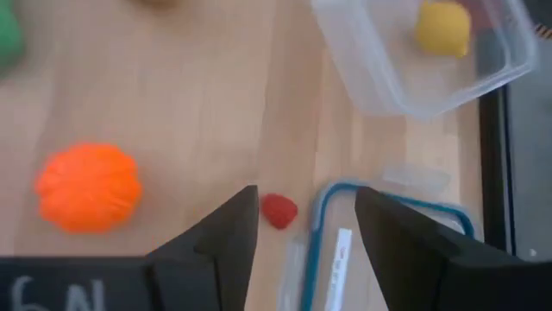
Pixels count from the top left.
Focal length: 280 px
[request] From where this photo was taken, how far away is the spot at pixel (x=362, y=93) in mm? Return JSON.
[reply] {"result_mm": 235}
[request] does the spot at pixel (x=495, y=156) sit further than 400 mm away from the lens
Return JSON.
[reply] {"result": false}
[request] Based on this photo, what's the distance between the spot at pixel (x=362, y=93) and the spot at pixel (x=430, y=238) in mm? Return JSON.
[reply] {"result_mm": 188}
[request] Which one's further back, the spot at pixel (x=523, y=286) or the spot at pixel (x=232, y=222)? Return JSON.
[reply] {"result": "spot at pixel (x=232, y=222)"}
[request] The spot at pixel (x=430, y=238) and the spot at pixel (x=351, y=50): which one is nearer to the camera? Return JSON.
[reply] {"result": "spot at pixel (x=430, y=238)"}
